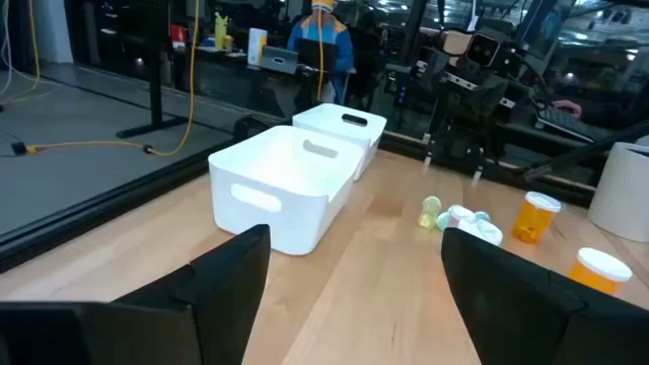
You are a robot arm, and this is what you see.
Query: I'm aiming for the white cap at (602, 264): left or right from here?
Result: Right.
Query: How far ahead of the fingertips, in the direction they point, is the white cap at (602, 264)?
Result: 191 millimetres.
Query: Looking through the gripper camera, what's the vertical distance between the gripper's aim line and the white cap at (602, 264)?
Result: Down by 134 millimetres.
